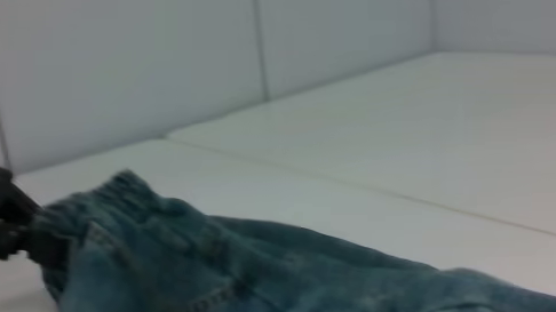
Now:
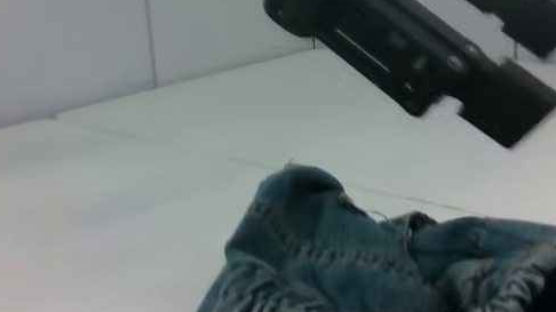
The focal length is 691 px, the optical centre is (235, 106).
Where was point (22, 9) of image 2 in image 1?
[129, 26]
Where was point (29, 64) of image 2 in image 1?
[138, 81]
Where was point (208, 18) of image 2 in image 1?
[318, 23]
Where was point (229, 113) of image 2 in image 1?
[345, 126]
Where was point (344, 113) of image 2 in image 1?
[476, 124]
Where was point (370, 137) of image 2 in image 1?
[510, 154]
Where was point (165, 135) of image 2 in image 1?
[278, 153]
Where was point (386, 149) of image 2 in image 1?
[531, 169]
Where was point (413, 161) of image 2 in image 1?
out of view
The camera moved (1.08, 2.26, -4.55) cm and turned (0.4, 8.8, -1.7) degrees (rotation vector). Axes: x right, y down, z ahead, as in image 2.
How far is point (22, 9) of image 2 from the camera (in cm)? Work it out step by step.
Same point in image 1: (129, 26)
Lens distortion: small
Without the rotation = (129, 26) rotated by (-0.4, -8.8, 1.7) degrees = (19, 23)
Parallax in y = 23 - 9 = 14 px
Pixels from centre = 23 - 106 = -83 px
Depth = (focal length * move down - pixels from centre * move ahead) / parallax = (691 * 2.26 - (-83) * (-4.55)) / 14 = (1561.66 - 377.65) / 14 = 1184.01 / 14 = 84.6 cm
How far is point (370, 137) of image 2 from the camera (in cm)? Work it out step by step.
Same point in image 1: (510, 154)
Lens distortion: small
Without the rotation = (510, 154) rotated by (-0.4, -8.8, 1.7) degrees = (392, 163)
Parallax in y = 163 - 137 = 26 px
Pixels from centre = 163 - 106 = 57 px
Depth = (focal length * move down - pixels from centre * move ahead) / parallax = (691 * 2.26 - 57 * (-4.55)) / 26 = (1561.66 - (-259.35)) / 26 = 1821.01 / 26 = 70.0 cm
